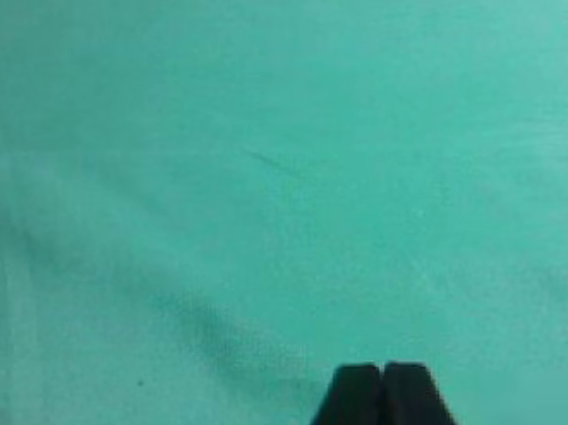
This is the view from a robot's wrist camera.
what depth is point column 383, row 405 at Answer: 0.103 m
point column 299, row 112 further than 0.3 m from cam Answer: yes
Tell me how much more distant point column 491, row 47 is than point column 395, row 170. Answer: 0.067 m
